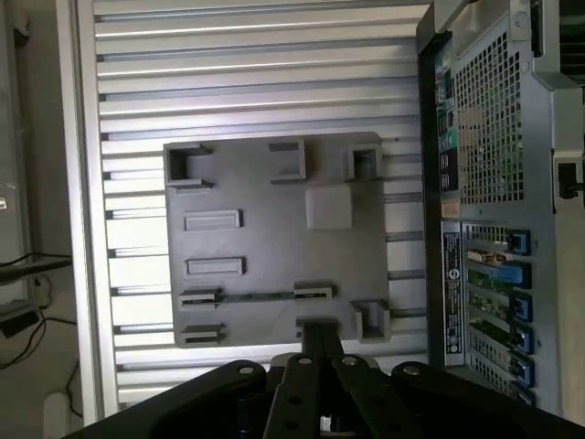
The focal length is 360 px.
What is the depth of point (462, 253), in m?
0.344
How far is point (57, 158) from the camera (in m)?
1.179
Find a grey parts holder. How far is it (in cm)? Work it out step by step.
Position in the image: (277, 244)
Endpoints: (169, 247), (383, 236)
Apparent size = sqrt((383 - 169)**2 + (247 - 236)**2) = 214 px
Actual size ~ 21.5 cm
Depth = focal length * actual size / apparent size = 360 * 21.5 / 214 = 36.2 cm
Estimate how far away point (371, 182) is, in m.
0.360
